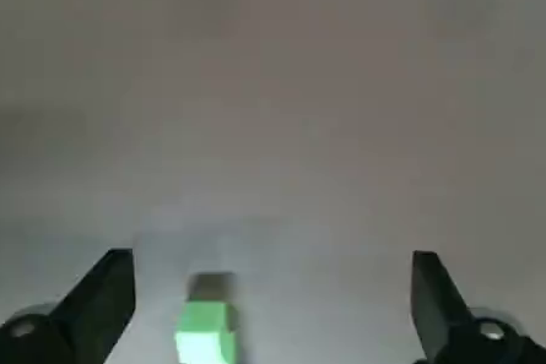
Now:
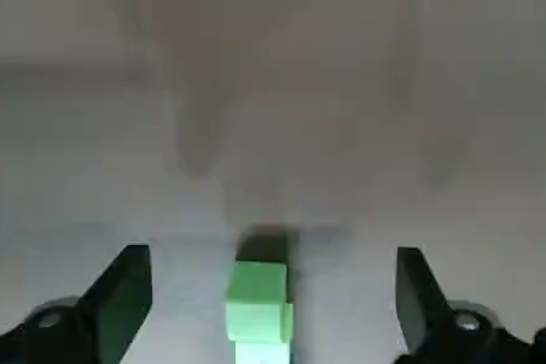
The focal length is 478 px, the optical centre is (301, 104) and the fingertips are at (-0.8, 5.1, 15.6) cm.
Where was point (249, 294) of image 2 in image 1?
[196, 325]
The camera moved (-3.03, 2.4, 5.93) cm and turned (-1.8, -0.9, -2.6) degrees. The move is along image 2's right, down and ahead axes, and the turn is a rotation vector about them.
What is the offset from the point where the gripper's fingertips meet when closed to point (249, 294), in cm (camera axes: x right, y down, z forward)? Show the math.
In image 1: (196, 325)
Lens distortion: small
Corrected for the turn = (196, 325) rotated by (1.8, 0.9, 2.6) degrees = (196, 302)
Parallax in x = 196 − 249 = -53 px
Pixels from centre = 196 − 301 = -105 px
Depth = (focal length × move right − pixels from centre × move ahead) / parallax = (478 × (-3.03) − (-105) × 5.93) / (-53) = (-1448.34 − (-622.65)) / (-53) = -825.69 / (-53) = 15.6 cm
Right of the camera = (x − centre x) × depth / focal length = (249 − 301) × 15.6 / 478 = -1.7 cm
Down from the camera = (y − centre y) × depth / focal length = (294 − 104) × 15.6 / 478 = 6.2 cm
Offset = (right, down, depth) − fingertips = (-1.7, 6.2, 15.6) − (-0.8, 5.1, 15.6) = (-0.9, 1.1, 0.0) cm
Between the fingers? maybe
